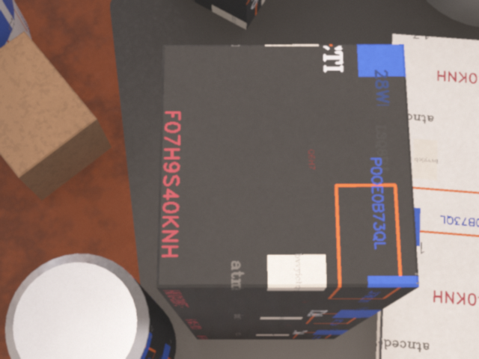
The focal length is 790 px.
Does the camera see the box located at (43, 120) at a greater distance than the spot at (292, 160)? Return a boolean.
true
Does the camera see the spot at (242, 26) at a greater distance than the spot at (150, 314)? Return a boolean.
true
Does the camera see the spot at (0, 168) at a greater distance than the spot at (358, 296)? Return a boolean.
true
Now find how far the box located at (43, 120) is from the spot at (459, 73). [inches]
8.9
